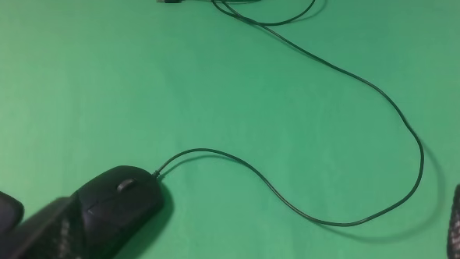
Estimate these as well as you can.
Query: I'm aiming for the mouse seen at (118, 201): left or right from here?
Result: left
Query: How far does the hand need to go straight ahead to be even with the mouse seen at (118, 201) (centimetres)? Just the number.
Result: 22.2
